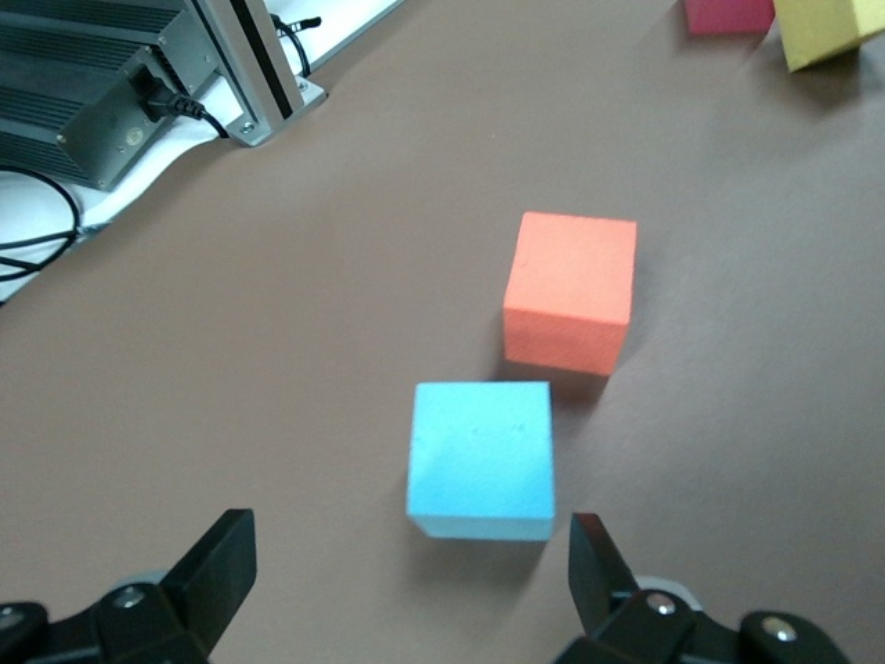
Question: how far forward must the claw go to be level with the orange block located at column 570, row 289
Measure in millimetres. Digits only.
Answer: 106

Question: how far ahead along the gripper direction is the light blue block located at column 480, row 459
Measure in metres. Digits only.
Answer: 0.063

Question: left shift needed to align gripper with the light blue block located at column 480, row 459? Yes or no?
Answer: No.

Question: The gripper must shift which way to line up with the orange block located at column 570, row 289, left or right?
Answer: right

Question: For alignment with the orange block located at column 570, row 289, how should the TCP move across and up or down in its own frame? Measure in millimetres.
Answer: right by 71; up by 77

